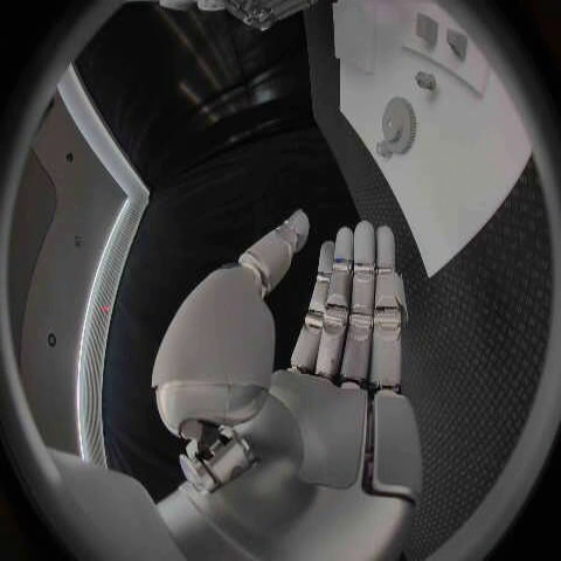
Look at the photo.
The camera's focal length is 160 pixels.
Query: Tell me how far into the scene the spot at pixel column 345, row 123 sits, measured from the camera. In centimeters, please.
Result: approximately 31.3 centimeters
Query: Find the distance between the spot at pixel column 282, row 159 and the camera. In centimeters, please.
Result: approximately 107.6 centimeters
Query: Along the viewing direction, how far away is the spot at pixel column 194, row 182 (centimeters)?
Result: approximately 123.1 centimeters
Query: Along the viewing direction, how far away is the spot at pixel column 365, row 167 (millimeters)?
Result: approximately 283 millimeters
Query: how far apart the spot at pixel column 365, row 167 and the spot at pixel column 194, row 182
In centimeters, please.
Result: approximately 147.3 centimeters
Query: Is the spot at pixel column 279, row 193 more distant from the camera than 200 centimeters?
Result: no
